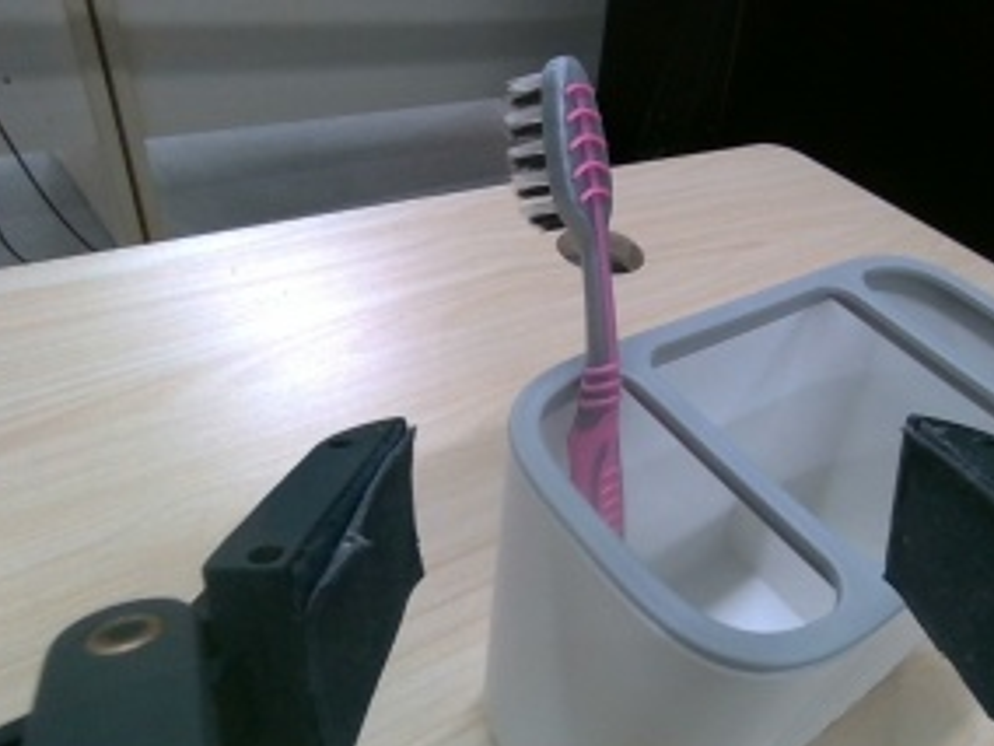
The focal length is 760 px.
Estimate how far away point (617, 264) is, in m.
0.417
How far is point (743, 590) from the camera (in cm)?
26.4
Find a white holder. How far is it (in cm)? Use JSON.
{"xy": [610, 719], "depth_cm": 14.5}
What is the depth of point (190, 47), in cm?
121.5
